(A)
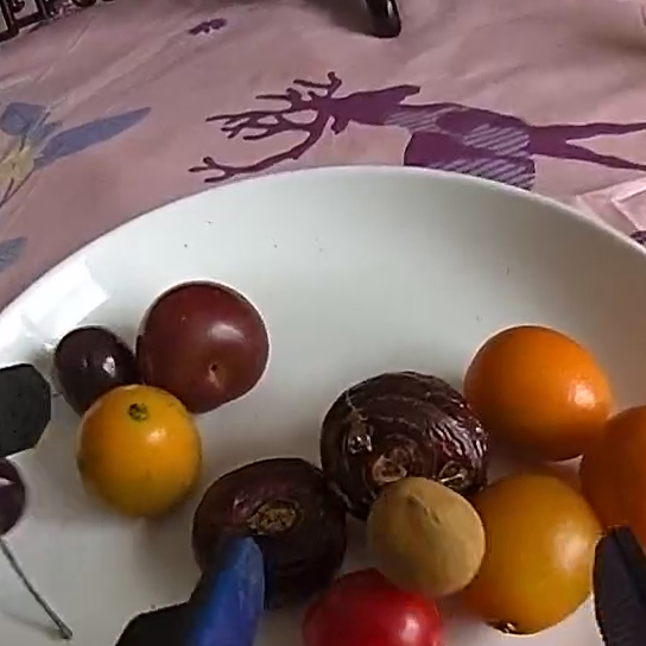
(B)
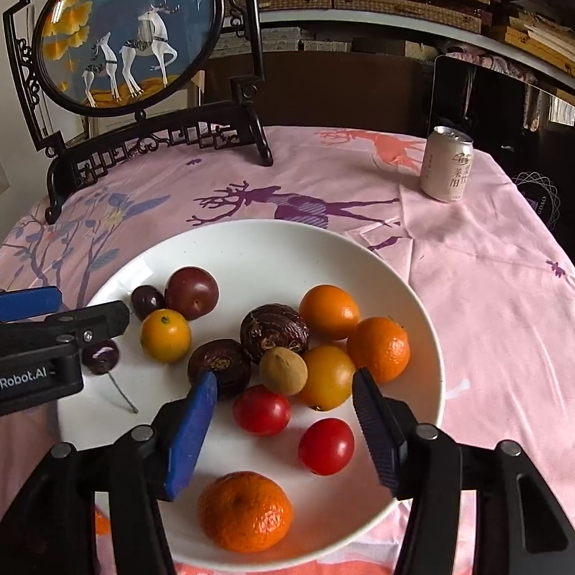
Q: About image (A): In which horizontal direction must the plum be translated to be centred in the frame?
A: Right
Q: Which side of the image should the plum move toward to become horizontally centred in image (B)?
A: Right
